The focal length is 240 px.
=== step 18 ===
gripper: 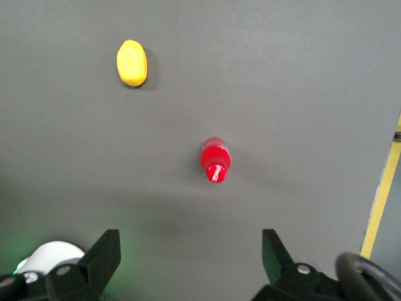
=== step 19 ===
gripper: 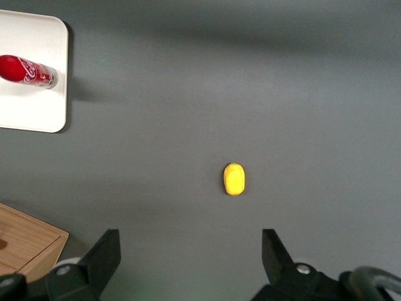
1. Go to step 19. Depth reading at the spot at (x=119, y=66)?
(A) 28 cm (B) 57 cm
B
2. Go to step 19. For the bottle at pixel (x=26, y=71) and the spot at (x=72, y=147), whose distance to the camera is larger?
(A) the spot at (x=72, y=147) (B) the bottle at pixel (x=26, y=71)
A
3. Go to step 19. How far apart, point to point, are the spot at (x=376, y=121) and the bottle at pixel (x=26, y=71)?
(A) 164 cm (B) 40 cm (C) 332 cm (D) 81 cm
D
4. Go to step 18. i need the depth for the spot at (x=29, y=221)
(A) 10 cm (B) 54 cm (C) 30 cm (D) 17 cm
B
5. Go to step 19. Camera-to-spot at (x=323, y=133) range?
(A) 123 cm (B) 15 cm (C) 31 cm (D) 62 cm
D
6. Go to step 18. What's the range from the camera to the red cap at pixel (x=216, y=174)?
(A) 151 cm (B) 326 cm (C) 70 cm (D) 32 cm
D
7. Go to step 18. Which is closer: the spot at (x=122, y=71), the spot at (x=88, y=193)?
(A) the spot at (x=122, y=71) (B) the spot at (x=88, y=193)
A
